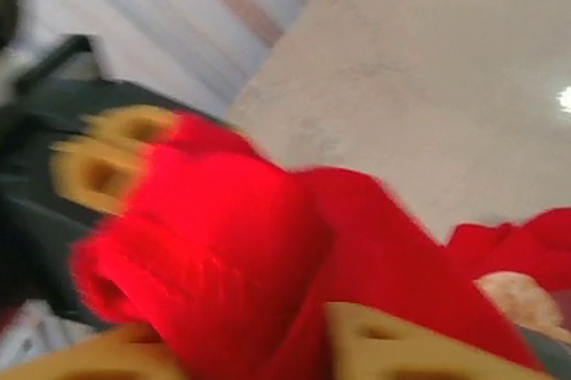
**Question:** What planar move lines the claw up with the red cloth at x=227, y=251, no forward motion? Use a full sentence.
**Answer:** You point straight at the red cloth at x=227, y=251 after moving 0.5 cm to the left and 1.9 cm up.

